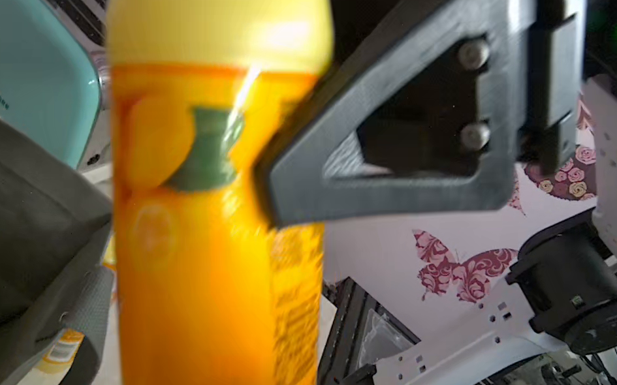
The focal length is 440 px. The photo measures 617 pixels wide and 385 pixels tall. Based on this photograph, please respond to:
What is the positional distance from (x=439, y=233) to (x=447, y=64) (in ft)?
2.334

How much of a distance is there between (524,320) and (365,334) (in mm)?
422

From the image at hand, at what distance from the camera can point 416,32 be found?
108 millimetres

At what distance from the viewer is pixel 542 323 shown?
0.398 meters

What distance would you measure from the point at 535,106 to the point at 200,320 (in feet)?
0.369

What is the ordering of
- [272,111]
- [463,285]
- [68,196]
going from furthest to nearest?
[463,285]
[68,196]
[272,111]

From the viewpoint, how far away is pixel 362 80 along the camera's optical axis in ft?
0.343

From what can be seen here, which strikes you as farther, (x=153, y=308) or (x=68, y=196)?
(x=68, y=196)

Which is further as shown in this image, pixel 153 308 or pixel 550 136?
pixel 550 136

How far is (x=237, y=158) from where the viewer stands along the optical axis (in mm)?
97

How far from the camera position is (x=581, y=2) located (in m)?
0.124

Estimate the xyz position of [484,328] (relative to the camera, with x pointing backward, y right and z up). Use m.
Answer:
(-0.437, 0.172, -0.125)

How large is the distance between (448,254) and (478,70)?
2.403 ft

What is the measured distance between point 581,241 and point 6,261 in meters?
0.485

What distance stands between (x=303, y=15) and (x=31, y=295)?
1.189 feet

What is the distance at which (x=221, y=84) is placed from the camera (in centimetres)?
9.1

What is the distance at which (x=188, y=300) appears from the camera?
0.329ft

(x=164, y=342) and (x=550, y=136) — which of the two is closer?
(x=164, y=342)

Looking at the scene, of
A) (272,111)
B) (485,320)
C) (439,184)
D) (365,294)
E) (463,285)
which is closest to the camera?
(272,111)

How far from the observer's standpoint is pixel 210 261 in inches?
3.91

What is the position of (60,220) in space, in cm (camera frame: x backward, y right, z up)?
(-29.8, -17.2, -1.8)

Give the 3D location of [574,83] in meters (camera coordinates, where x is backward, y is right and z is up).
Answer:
(-0.133, 0.079, 0.031)

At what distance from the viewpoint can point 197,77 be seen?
0.090 m
